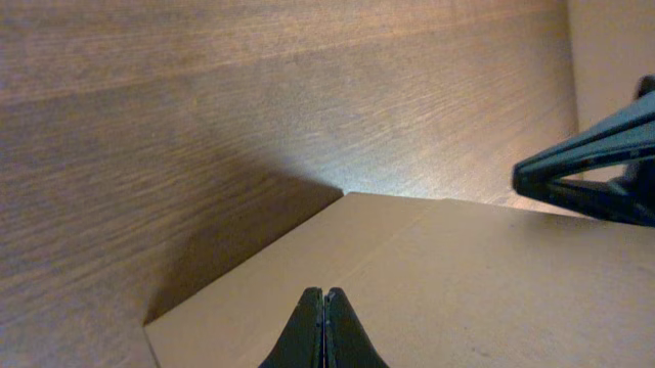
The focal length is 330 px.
Input: Estimate depth: the spot at pixel <244, 280>.
Output: I'd say 22.3 cm.
Input: What's the 3D distance the spot at pixel <287, 283> to the spot at pixel <603, 101>?
Output: Approximately 82.9 cm.
Input: need distance the spot at pixel <485, 246> to the spot at pixel <75, 174>
Output: Somewhere around 22.7 cm.
Input: Compute the norm of the vector from the spot at pixel <43, 267> to the spot at pixel <36, 217>.
Output: It comes to 2.7 cm.
Input: Which one is more in the foreground, the spot at pixel <287, 283> or the spot at pixel <603, 101>?
Output: the spot at pixel <287, 283>
Input: Estimate the distance from the camera to the spot at pixel <36, 217>.
Output: The spot at pixel <36, 217> sits about 17.6 cm away.
